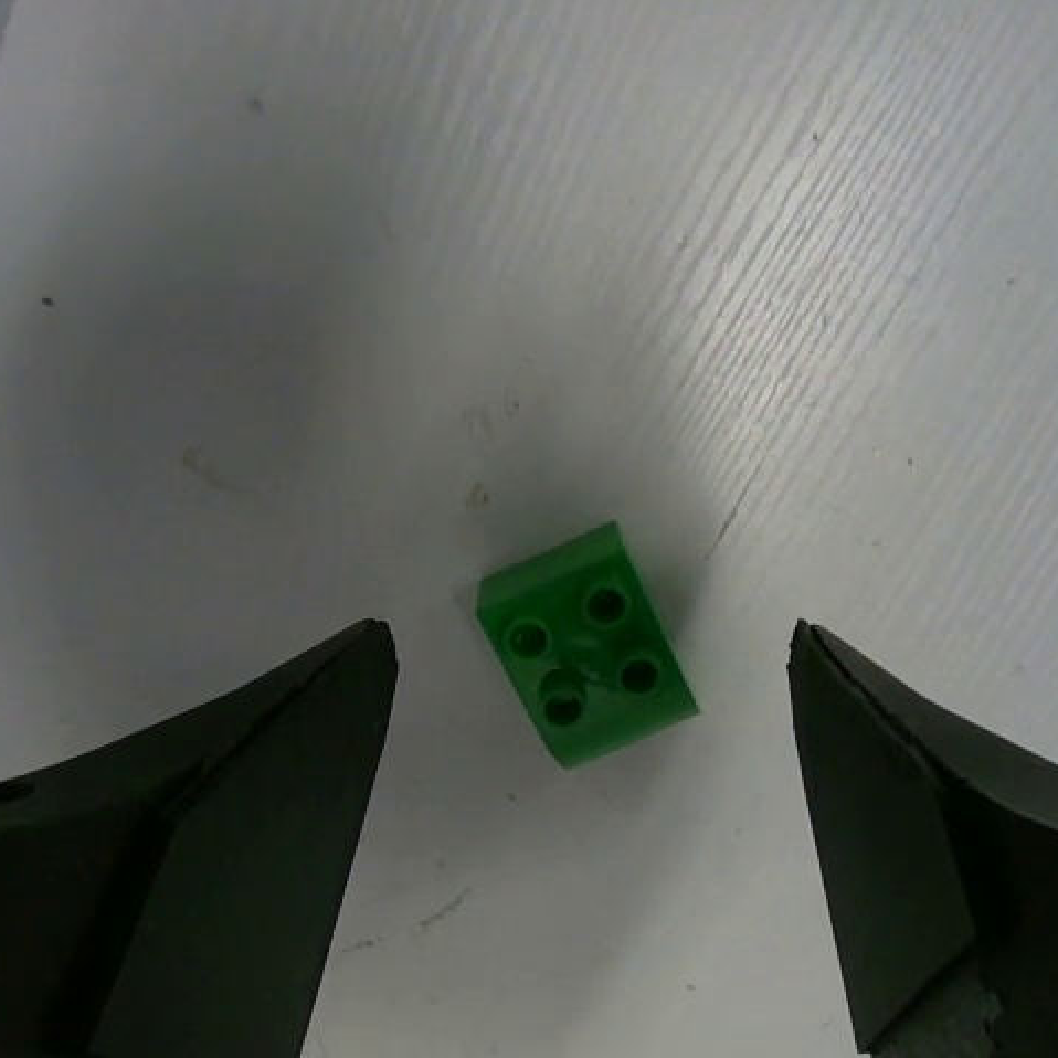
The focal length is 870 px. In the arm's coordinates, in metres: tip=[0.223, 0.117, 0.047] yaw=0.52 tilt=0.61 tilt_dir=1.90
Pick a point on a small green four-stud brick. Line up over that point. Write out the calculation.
Small green four-stud brick: pixel (588, 672)
Where the gripper would land: (581, 602)
Error right in the image ≈ 0.002 m
Error up in the image ≈ -0.015 m
Image right, in the arm's axes = (cos(yaw), sin(yaw)) = (cos(0.52), sin(0.52)) = (0.868, 0.497)
Image up, in the arm's axes = (-sin(yaw), cos(yaw)) = (-0.497, 0.868)
Move = error right × image right + error up × image up = 0.002 × (0.868, 0.497) + (-0.015) × (-0.497, 0.868) = (0.009, -0.012) m
Target = tip + move = (0.223, 0.117) + (0.009, -0.012) = (0.232, 0.105) m
Distance to move = √(0.009² + (-0.012)²) = 0.015 m
Lined up already (within 0.02 m)? 0.015 < 0.02, so yes
